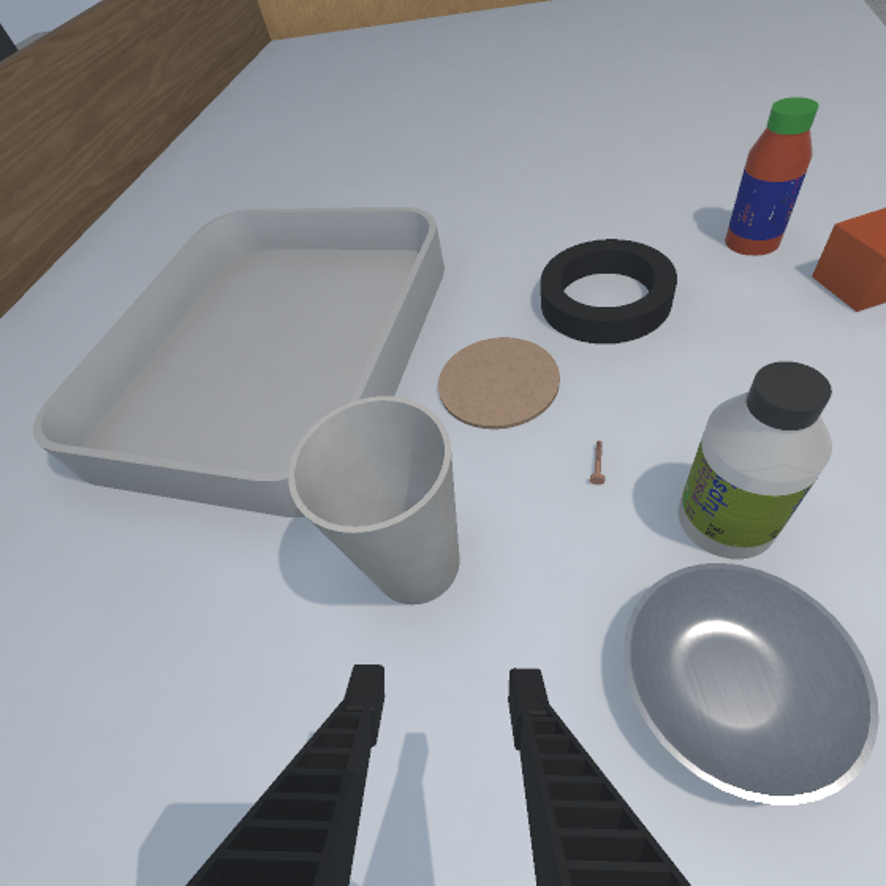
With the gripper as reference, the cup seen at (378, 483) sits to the left.
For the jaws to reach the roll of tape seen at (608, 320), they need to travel 12 centimeters right, 10 centimeters up and 29 centimeters forward.
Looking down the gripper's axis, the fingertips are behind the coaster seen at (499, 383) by 29 centimeters.
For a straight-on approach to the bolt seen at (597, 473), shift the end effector 10 centimeters right and 0 centimeters up.
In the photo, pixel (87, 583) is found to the left of the gripper.
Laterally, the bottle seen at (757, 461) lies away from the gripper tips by 14 centimeters right.
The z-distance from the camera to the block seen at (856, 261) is 40 centimeters.
